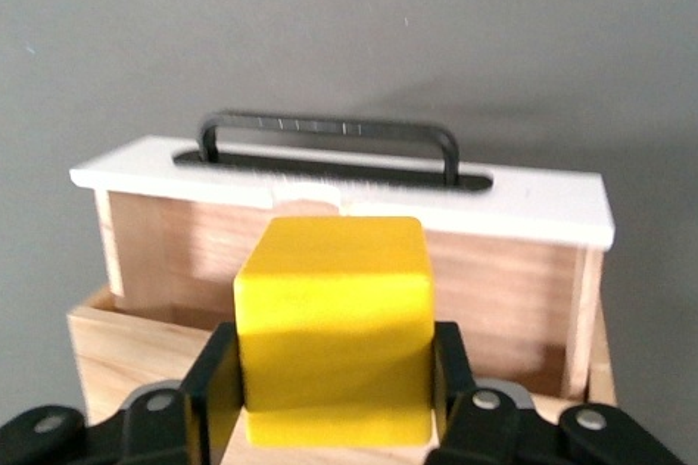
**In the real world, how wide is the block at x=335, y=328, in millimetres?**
50 millimetres

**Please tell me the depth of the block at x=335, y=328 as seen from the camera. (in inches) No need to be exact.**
6 inches

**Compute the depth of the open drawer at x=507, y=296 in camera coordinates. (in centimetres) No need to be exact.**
37 centimetres

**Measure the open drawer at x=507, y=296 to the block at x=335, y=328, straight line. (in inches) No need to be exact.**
10 inches

